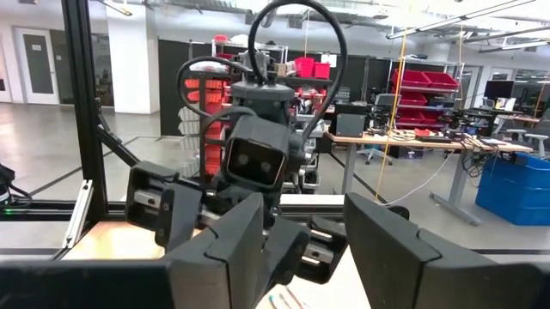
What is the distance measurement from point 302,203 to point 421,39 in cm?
570.5

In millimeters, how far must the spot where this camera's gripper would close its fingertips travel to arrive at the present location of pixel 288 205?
694

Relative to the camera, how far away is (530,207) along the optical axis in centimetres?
263.9

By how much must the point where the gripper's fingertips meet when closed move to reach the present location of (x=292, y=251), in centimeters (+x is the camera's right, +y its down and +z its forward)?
(0.2, 5.3, 9.9)

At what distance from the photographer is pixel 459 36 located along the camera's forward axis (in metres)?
5.181

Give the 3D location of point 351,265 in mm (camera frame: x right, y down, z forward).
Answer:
(155, 228, 569)

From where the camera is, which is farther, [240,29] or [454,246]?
[240,29]

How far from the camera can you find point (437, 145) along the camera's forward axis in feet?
7.735

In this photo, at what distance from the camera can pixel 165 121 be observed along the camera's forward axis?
15.259ft

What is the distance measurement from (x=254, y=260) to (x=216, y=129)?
108.22 inches

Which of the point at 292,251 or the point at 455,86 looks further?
the point at 455,86

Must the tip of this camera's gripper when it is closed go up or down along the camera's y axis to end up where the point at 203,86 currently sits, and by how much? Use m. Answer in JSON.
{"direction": "up", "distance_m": 0.676}

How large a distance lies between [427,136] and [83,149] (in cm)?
270.8

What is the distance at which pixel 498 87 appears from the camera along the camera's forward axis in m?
4.710

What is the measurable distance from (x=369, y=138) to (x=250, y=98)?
2.287 metres

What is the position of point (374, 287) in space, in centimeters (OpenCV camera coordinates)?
(2.9, 3.8, 8.0)

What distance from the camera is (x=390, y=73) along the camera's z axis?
203.06 inches

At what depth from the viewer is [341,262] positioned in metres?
0.579

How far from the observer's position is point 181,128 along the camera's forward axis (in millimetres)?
2822

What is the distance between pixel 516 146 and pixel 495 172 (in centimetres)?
41.5

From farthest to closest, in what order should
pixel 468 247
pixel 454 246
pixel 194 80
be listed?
1. pixel 194 80
2. pixel 468 247
3. pixel 454 246

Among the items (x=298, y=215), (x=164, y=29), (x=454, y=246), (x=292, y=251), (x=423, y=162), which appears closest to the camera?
(x=454, y=246)

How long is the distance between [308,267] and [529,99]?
6720mm

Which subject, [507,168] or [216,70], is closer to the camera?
[216,70]

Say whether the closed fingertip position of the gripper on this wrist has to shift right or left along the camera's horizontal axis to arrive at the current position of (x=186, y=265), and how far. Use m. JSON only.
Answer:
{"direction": "left", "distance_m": 0.024}

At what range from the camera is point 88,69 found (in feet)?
1.901

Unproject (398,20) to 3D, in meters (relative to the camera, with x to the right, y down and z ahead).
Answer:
(2.202, -2.443, 4.935)
